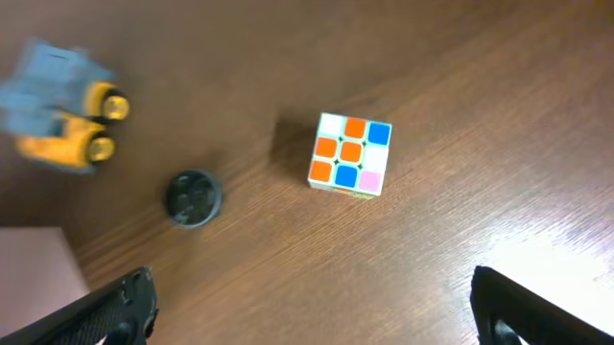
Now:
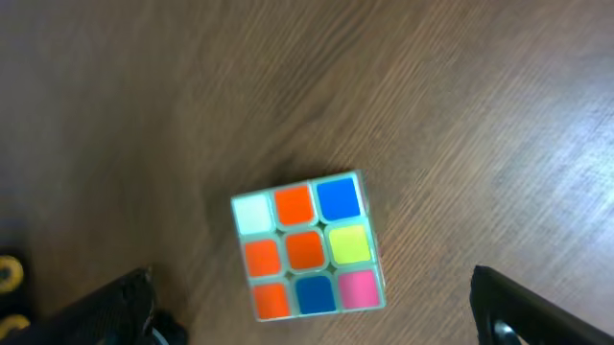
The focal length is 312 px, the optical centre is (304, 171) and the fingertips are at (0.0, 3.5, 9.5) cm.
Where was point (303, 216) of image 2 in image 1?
[357, 135]
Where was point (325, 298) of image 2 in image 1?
[351, 180]
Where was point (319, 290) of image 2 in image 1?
[349, 175]
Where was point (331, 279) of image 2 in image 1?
[358, 171]
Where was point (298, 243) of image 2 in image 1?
[349, 147]
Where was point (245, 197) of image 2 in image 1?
[330, 114]
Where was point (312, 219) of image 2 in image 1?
[361, 138]
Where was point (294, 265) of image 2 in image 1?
[341, 157]
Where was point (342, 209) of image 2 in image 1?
[379, 139]
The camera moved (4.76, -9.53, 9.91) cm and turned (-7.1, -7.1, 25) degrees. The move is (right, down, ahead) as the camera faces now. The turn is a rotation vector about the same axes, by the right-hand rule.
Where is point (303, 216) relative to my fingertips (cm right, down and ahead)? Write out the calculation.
Same point in image 1: (357, 135)
Lens distortion: small
Without the rotation = (357, 135) rotated by (7.1, 7.1, -25) degrees = (368, 66)
Parallax in y = 66 − 216 = -150 px
Pixels from centre = 66 − 171 = -105 px
Depth = (focal length × move down − pixels from centre × move ahead) / parallax = (312 × (-9.53) − (-105) × 9.91) / (-150) = (-2973.36 − (-1040.55)) / (-150) = -1932.81 / (-150) = 12.9 cm
Right of the camera = (x − centre x) × depth / focal length = (303 − 304) × 12.9 / 312 = 0.0 cm
Down from the camera = (y − centre y) × depth / focal length = (216 − 171) × 12.9 / 312 = 1.9 cm
Offset = (right, down, depth) − fingertips = (0.0, 1.9, 12.9) − (0.0, 3.5, 9.5) = (0.0, -1.6, 3.4) cm
Between the fingers? no
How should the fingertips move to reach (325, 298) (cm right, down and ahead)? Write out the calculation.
Same point in image 1: (351, 180)
Lens distortion: small
Without the rotation = (351, 180) rotated by (7.1, 7.1, -25) degrees = (382, 112)
Parallax in y = 112 − 298 = -186 px
Pixels from centre = 112 − 171 = -59 px
Depth = (focal length × move down − pixels from centre × move ahead) / parallax = (312 × (-9.53) − (-59) × 9.91) / (-186) = (-2973.36 − (-584.69)) / (-186) = -2388.67 / (-186) = 12.8 cm
Right of the camera = (x − centre x) × depth / focal length = (325 − 304) × 12.8 / 312 = 0.9 cm
Down from the camera = (y − centre y) × depth / focal length = (298 − 171) × 12.8 / 312 = 5.2 cm
Offset = (right, down, depth) − fingertips = (0.9, 5.2, 12.8) − (0.0, 3.5, 9.5) = (0.9, 1.7, 3.3) cm
Between the fingers? no
